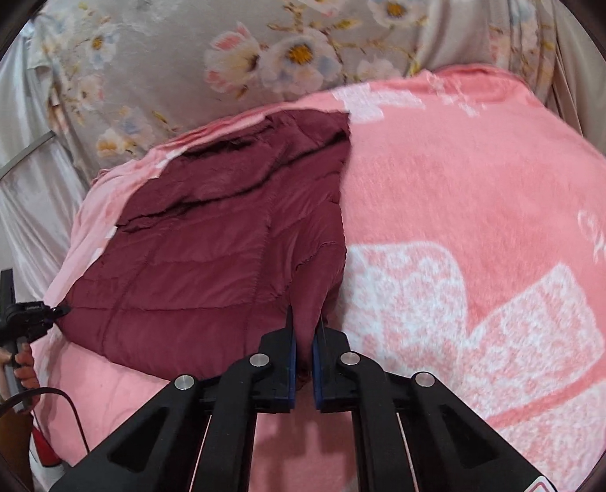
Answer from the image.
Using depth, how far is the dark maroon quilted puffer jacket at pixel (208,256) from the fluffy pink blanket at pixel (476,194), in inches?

11.4 inches.

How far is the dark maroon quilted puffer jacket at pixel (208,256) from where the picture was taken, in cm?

23.3 centimetres.

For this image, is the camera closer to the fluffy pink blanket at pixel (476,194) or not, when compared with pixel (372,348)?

Nope.

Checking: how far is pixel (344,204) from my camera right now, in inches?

9.8 inches.

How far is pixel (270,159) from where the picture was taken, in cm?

33.3 centimetres.

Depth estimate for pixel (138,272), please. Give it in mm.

255 millimetres.

